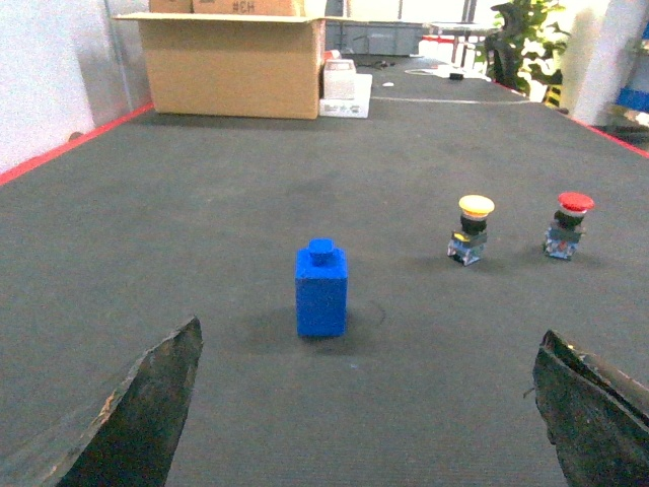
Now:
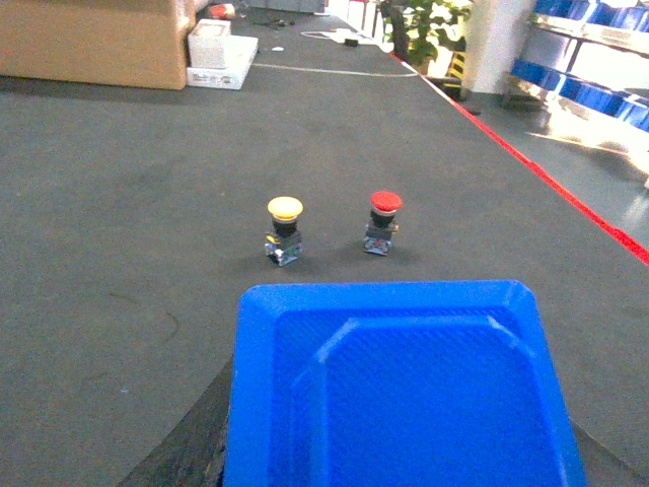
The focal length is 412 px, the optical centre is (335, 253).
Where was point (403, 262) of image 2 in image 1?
[591, 266]
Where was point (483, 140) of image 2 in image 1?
[630, 157]
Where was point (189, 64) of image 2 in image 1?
[321, 96]
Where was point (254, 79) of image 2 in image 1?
[376, 109]
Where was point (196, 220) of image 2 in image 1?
[367, 224]
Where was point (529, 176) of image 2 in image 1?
out of view
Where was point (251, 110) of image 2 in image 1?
[384, 134]
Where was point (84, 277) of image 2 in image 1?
[284, 267]
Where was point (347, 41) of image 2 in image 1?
[452, 75]
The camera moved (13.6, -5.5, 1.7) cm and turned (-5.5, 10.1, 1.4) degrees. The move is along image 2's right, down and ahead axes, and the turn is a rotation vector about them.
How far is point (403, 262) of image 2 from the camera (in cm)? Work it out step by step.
Same point in image 1: (591, 266)
Lens distortion: small
With the camera's turn undone = (591, 266) rotated by (5.5, -10.1, -1.4) degrees = (500, 222)
Parallax in x = 500 - 403 = 97 px
Pixels from centre = 500 - 335 = 165 px
Depth = (focal length * move right - pixels from centre * move ahead) / parallax = (412 * 13.6 - 165 * 1.7) / 97 = (5603.2 - 280.5) / 97 = 5322.7 / 97 = 54.9 cm
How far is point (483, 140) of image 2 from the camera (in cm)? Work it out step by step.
Same point in image 1: (630, 157)
Lens distortion: small
With the camera's turn undone = (630, 157) rotated by (5.5, -10.1, -1.4) degrees = (535, 120)
Parallax in x = 535 - 483 = 52 px
Pixels from centre = 535 - 335 = 200 px
Depth = (focal length * move right - pixels from centre * move ahead) / parallax = (412 * 13.6 - 200 * 1.7) / 52 = (5603.2 - 340) / 52 = 5263.2 / 52 = 101.2 cm
